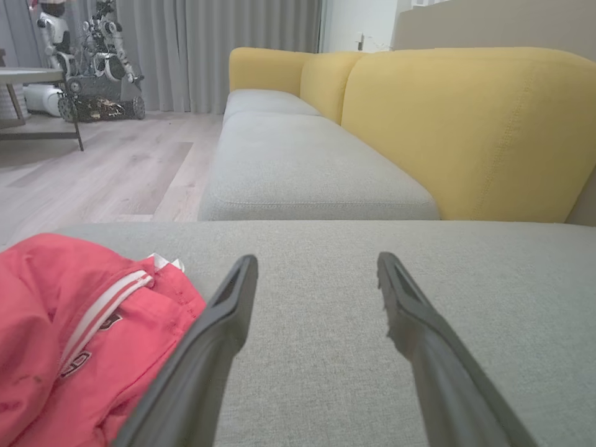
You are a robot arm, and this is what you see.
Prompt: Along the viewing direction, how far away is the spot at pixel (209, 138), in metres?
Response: 2.47 m

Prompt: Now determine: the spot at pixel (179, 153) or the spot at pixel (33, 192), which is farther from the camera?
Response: the spot at pixel (179, 153)

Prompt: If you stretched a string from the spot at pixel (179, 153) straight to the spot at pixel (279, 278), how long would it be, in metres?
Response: 1.93 m

